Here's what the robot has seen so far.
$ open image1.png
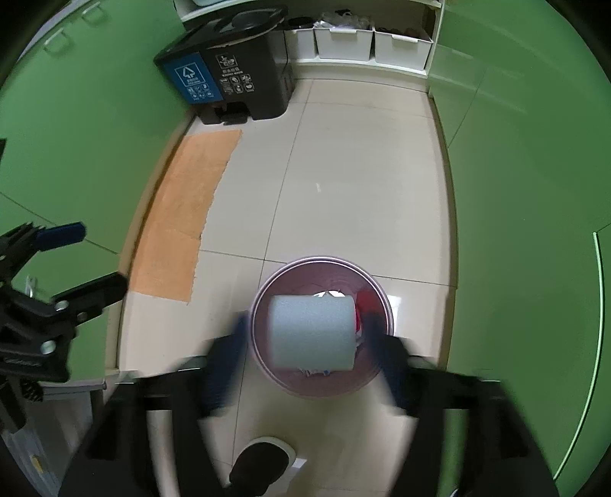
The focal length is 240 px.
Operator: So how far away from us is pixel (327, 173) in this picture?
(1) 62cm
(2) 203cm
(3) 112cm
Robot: 1
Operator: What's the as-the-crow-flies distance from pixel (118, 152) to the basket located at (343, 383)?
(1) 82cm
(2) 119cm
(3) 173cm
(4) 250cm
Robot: 1
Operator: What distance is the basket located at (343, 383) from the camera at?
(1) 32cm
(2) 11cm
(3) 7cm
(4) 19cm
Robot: 1
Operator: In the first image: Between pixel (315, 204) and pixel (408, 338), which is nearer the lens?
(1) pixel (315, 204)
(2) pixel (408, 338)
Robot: 2
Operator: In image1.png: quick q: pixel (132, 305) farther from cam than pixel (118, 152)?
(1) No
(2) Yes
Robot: 2
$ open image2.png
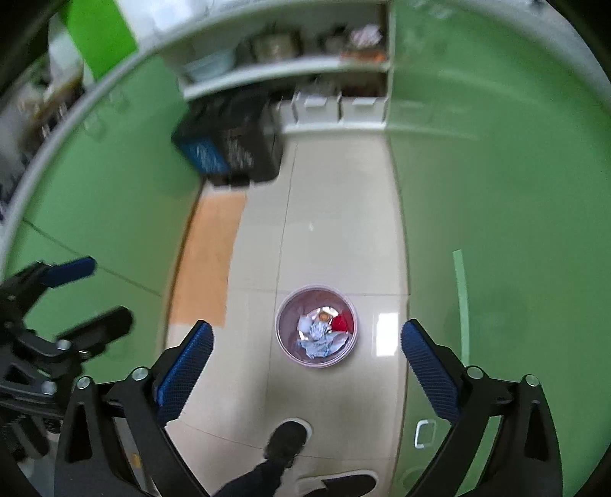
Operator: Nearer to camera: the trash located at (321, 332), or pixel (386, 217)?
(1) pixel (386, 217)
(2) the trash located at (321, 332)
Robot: 2
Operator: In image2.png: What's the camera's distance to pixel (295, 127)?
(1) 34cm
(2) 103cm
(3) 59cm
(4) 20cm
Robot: 2
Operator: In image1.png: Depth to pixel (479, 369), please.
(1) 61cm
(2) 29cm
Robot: 2
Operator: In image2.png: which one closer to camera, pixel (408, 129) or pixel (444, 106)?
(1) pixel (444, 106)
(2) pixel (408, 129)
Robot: 1
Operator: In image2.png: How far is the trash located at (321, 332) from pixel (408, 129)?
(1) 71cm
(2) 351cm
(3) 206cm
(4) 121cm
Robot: 1
